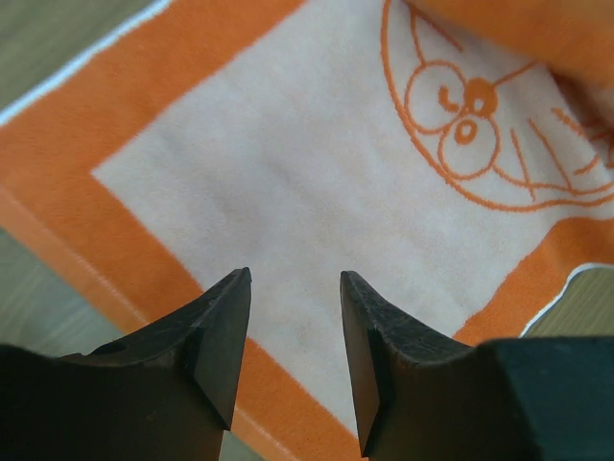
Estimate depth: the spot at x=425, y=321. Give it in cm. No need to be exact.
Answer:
29
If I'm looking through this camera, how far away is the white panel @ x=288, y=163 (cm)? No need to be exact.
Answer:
25
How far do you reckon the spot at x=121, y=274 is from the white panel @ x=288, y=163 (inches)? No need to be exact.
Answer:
5
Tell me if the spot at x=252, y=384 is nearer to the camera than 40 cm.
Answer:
Yes.
